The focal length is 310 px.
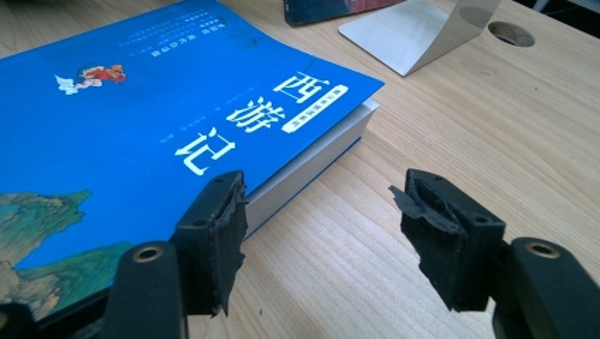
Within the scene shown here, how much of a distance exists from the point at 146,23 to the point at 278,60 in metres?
0.10

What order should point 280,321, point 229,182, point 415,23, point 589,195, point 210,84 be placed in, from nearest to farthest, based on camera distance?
point 229,182 → point 280,321 → point 210,84 → point 589,195 → point 415,23

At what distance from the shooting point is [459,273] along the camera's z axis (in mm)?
71

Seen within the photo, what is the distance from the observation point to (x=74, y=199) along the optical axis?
0.417ft

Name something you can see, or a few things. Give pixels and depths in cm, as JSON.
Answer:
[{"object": "blue book", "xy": [142, 127], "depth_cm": 15.3}]

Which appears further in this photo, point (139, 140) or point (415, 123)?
point (415, 123)

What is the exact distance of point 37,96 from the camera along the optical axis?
159 millimetres

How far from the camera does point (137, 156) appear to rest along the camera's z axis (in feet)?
0.47

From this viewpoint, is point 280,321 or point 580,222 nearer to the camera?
point 280,321

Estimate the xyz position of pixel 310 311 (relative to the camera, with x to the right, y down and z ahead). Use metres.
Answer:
(0.005, 0.066, 0.143)

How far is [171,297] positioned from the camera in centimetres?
5.4

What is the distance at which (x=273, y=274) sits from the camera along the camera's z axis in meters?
0.15

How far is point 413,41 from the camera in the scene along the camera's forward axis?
0.29 meters

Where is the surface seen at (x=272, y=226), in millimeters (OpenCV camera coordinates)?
(-15, 31, 166)

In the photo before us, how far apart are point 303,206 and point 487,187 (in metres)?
0.12

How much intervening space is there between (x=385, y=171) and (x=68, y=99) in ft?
0.60

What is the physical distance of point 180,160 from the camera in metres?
0.14

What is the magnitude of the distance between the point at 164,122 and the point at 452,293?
145 mm
